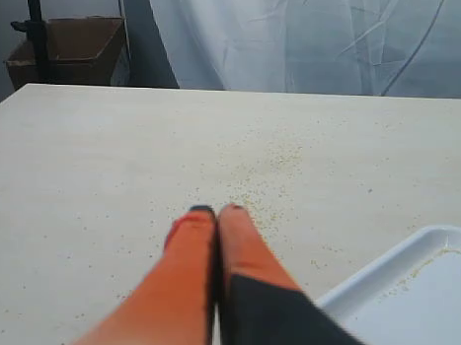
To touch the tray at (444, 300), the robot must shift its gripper 16.3 centimetres to the right, 17.7 centimetres down and 17.9 centimetres forward.
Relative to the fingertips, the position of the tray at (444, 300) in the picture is lower.
